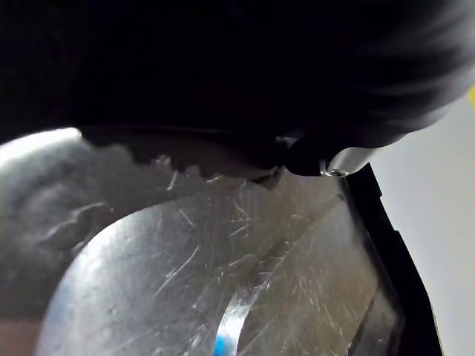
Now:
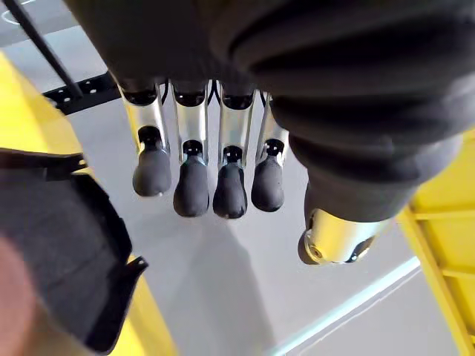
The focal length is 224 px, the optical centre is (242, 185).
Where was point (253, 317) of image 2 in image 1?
out of view
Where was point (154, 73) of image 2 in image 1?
on the gripper
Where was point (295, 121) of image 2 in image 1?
on the gripper
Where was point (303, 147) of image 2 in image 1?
on the gripper
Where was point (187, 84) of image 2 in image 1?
on the gripper
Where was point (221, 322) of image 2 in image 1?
out of view
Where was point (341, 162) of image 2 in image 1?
on the gripper
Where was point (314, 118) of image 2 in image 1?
on the gripper
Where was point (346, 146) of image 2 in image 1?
on the gripper
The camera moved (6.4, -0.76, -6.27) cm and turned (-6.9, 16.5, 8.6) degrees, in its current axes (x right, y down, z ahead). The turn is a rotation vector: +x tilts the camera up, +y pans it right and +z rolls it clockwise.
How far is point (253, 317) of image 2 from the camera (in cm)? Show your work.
In image 1: out of view, so can't triangulate
Estimated depth ≈ 78.6 cm
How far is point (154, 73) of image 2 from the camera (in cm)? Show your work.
In image 1: it moves with the camera, so can't triangulate
Estimated depth ≈ 8.1 cm
